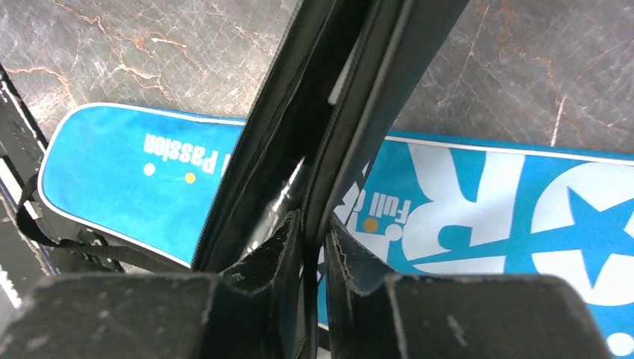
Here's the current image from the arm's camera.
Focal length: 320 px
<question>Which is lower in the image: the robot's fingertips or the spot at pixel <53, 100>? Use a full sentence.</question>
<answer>In the image, the robot's fingertips appear lower than the spot at pixel <53, 100>.</answer>
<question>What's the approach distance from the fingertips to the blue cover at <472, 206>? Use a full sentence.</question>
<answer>Looking down the gripper's axis, the fingertips are behind the blue cover at <472, 206> by 6.0 cm.</answer>
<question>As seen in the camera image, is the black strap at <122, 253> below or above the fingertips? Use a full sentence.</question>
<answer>The black strap at <122, 253> appears below the fingertips in the camera image.</answer>
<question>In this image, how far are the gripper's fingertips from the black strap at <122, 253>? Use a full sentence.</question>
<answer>The straight-line distance between the gripper tips and the black strap at <122, 253> is 24.4 cm.</answer>
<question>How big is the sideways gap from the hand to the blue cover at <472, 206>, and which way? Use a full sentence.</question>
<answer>Seen from the wrist camera, the blue cover at <472, 206> is offset from the fingertips by 12.2 cm right.</answer>
